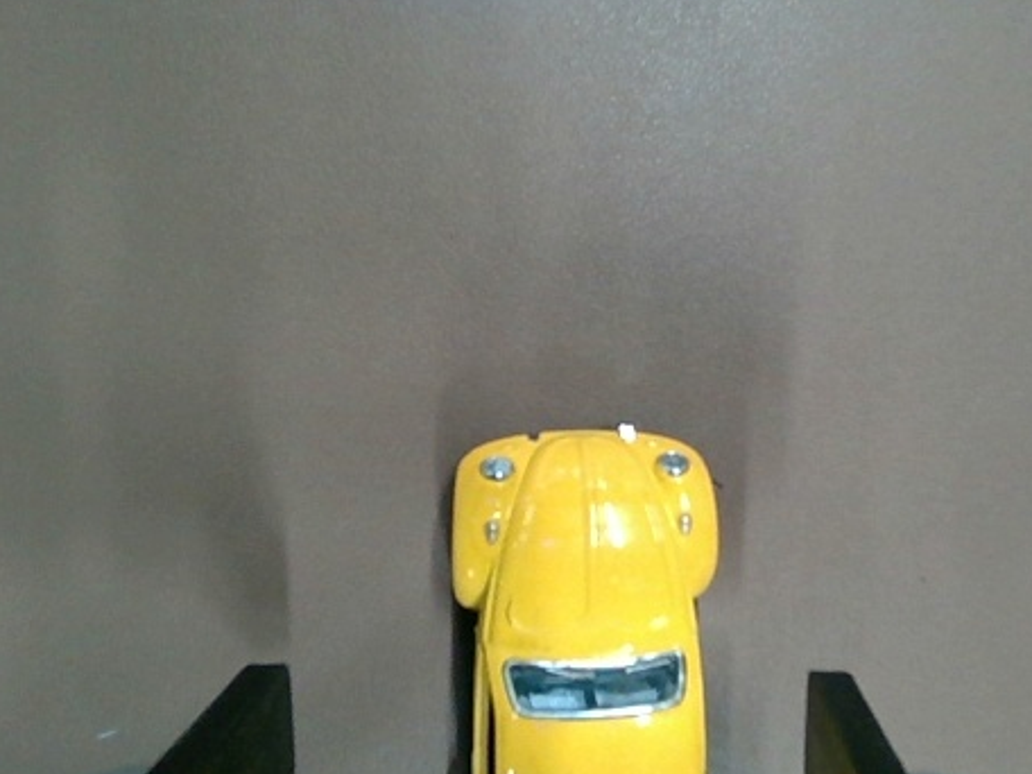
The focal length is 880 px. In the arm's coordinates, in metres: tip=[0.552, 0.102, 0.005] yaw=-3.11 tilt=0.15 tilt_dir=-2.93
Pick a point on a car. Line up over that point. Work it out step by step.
Car: at (582, 684)
Spot straight below the gripper: (556, 688)
Error right in the picture ~ 0.002 m
Error up in the picture ~ 0.012 m
Picture right, in the arm's axes = (cos(yaw), sin(yaw)) = (cos(-3.11), sin(-3.11)) = (-1.000, -0.032)
Picture up, in the arm's axes = (-sin(yaw), cos(yaw)) = (0.032, -1.000)
Move = error right * picture right + error up * picture up = 0.002 * (-1.000, -0.032) + 0.012 * (0.032, -1.000) = (-0.002, -0.012) m
Target = tip + move = (0.552, 0.102) + (-0.002, -0.012) = (0.550, 0.090) m
Length of the move = sqrt((-0.002)**2 + (-0.012)**2) = 0.012 m
Lined up before the move (within 0.02 m)? 0.012 < 0.02, so yes
